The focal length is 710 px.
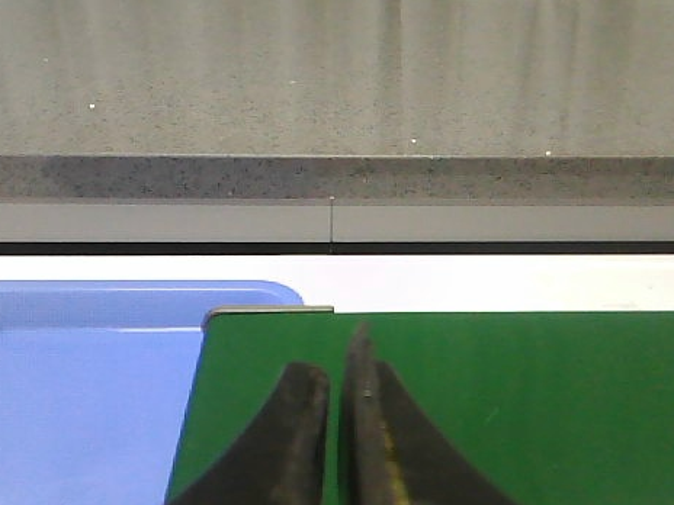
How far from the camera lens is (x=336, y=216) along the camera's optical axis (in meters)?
0.61

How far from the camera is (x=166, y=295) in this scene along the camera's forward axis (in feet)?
1.70

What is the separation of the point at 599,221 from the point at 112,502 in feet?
1.46

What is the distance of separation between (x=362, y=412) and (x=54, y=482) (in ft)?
1.20

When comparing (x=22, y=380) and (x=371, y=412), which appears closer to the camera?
(x=371, y=412)

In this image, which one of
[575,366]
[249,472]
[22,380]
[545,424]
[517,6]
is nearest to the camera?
[249,472]

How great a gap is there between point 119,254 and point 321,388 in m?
0.56

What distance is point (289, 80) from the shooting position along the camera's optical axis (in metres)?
0.75

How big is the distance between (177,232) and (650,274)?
0.40 metres

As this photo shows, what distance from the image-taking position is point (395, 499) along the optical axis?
0.07 metres

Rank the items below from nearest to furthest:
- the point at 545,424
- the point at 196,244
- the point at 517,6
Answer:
1. the point at 545,424
2. the point at 196,244
3. the point at 517,6

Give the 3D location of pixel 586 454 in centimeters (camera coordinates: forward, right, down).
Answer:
(33.9, 11.7, 9.5)

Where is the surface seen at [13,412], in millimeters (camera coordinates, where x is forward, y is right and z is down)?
(451, -202, 100)

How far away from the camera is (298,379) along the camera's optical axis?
101 millimetres

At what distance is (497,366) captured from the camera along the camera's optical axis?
39.3cm

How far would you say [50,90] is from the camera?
706mm

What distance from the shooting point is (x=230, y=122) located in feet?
2.10

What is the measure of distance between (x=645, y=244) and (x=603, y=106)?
14.7cm

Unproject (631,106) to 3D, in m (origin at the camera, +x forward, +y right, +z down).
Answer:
(0.687, 0.283, -0.141)

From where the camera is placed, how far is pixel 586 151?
1.944 ft

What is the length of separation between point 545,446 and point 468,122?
376mm

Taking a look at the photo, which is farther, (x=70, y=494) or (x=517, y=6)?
(x=517, y=6)
